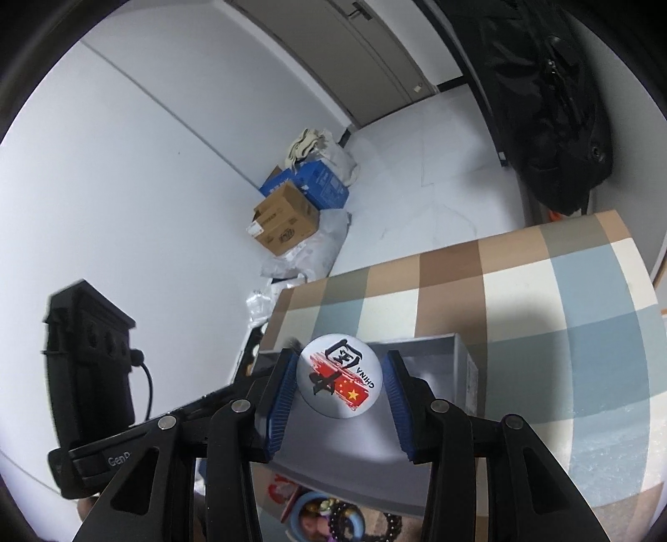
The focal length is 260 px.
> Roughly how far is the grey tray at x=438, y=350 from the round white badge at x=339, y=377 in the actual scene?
66 mm
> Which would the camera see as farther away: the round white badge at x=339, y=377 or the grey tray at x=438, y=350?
the grey tray
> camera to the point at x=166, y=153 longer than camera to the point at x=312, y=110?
no
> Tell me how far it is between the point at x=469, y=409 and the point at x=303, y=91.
2382 mm
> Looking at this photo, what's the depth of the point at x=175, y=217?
884 mm
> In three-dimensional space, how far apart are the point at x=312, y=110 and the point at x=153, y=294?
1854 mm
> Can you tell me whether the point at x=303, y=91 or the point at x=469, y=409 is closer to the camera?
the point at x=469, y=409
